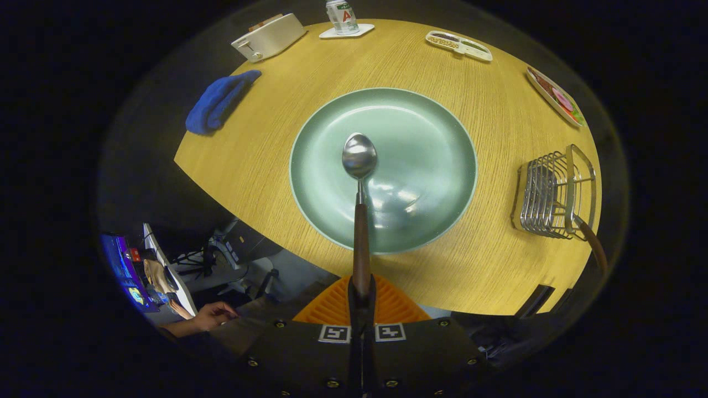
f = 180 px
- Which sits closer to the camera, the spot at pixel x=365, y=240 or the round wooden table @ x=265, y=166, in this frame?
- the spot at pixel x=365, y=240
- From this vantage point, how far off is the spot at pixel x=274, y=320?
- 6.7 cm
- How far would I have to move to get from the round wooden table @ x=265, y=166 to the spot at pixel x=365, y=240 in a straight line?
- 19.8 cm
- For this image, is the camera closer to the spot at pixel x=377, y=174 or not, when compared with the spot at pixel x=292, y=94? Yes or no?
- yes
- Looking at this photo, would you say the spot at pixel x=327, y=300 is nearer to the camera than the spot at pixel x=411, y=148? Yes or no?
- yes
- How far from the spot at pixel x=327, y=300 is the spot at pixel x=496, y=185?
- 23.1 cm
